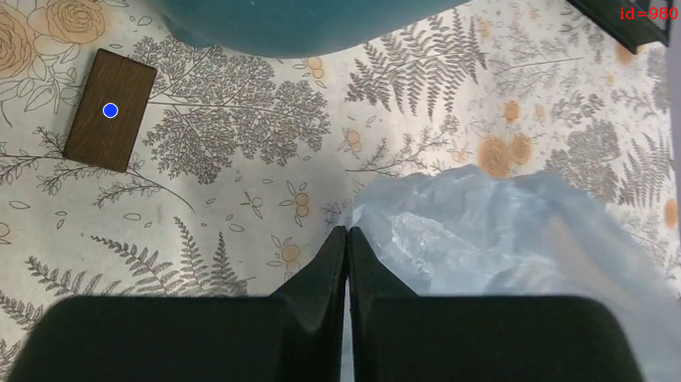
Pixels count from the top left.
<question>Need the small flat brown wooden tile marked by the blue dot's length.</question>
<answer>2.3 inches.</answer>
